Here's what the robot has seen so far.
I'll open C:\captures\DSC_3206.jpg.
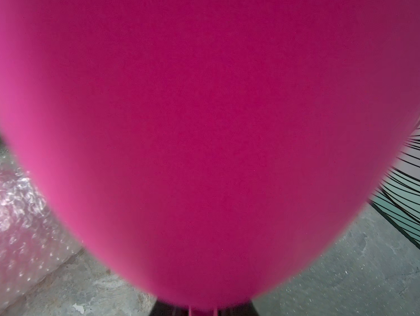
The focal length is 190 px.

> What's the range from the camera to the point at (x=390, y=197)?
15.5 inches
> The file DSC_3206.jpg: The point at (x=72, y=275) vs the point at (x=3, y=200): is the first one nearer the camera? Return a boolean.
false
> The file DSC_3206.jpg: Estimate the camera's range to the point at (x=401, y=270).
13.0 inches
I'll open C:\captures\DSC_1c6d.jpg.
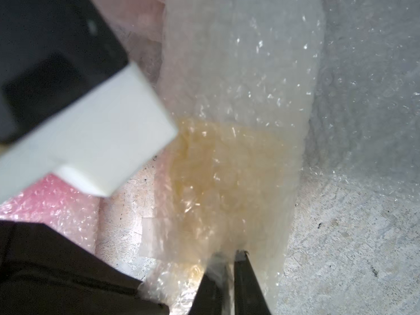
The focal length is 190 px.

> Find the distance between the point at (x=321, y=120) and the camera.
6.5 inches
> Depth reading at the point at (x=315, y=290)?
6.8 inches
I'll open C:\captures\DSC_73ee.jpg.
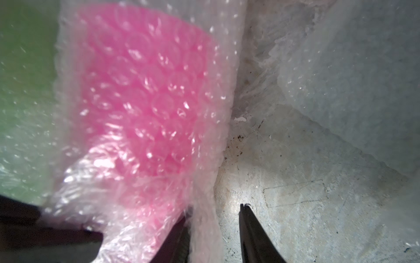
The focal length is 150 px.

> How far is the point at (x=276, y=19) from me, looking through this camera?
5.0 inches
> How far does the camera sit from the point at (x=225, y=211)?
5.8 inches
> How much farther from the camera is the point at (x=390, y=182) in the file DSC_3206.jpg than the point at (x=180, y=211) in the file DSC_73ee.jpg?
11.6 inches
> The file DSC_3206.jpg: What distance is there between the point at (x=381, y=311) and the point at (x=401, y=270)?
3.8 inches
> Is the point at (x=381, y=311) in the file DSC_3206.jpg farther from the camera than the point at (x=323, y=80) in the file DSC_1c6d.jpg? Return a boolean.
true
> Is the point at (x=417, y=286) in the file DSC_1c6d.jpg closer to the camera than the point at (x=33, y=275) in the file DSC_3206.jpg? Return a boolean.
false
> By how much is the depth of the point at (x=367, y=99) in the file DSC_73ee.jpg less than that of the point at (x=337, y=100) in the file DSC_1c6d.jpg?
1.5 inches
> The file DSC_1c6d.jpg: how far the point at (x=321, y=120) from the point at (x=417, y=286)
6.3 inches
